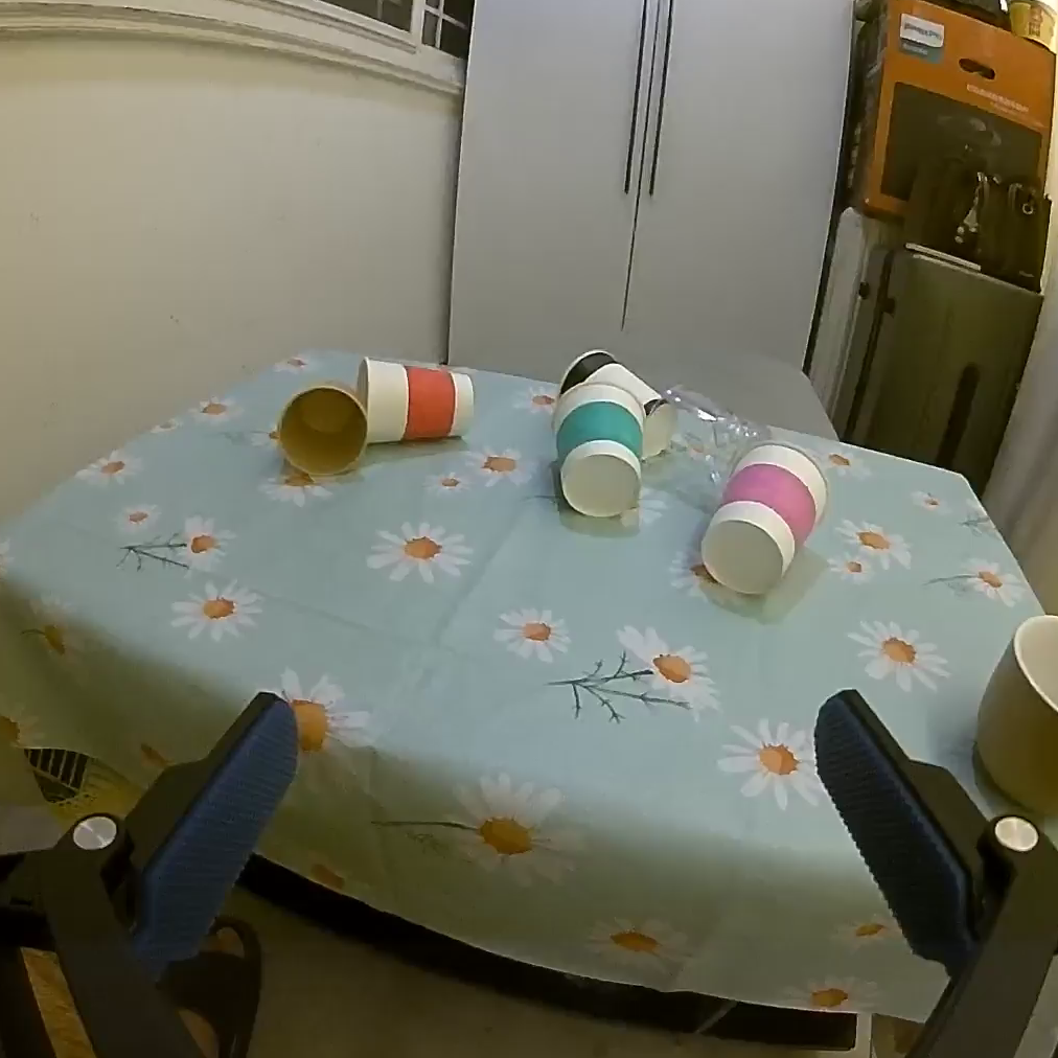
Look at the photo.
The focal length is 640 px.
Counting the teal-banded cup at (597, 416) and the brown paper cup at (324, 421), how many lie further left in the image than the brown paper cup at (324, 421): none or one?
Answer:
none
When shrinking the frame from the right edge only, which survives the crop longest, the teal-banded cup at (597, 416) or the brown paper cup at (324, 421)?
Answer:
the brown paper cup
